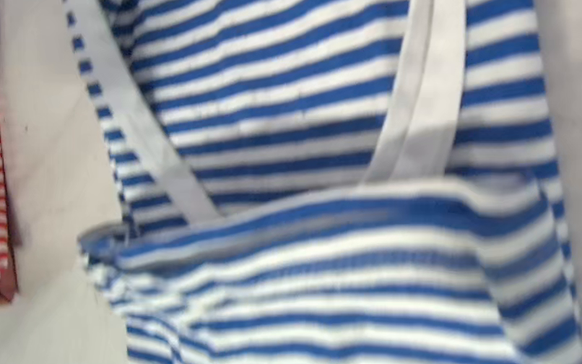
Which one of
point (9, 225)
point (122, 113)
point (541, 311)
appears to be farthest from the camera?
point (9, 225)

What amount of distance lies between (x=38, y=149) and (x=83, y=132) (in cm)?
6.0

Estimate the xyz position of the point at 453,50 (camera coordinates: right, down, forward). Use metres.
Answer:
(0.040, -0.031, 0.113)

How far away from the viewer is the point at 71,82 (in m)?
0.297

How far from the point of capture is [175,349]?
21.5 cm

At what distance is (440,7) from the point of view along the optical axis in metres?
0.114

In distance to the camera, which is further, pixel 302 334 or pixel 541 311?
pixel 302 334

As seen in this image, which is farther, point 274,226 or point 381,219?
point 274,226

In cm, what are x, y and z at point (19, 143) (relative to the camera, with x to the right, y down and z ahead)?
(-15.9, -2.5, 35.9)

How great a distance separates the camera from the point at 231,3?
19.0 cm

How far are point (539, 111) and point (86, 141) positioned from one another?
0.810 ft

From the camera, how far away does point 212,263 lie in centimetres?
16.3

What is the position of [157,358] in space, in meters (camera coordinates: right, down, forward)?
(-0.051, 0.068, 0.235)

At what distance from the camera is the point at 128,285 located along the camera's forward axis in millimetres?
196

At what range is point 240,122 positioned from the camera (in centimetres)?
19.5

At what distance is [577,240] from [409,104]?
0.054m

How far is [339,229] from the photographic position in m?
0.132

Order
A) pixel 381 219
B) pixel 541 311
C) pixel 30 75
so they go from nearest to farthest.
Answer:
pixel 541 311
pixel 381 219
pixel 30 75

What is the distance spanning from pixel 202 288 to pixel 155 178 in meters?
0.071

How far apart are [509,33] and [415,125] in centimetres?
3.5

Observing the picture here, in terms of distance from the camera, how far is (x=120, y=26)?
0.800 feet

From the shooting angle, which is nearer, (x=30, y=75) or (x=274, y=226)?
(x=274, y=226)

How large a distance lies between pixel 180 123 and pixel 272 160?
2.22 inches
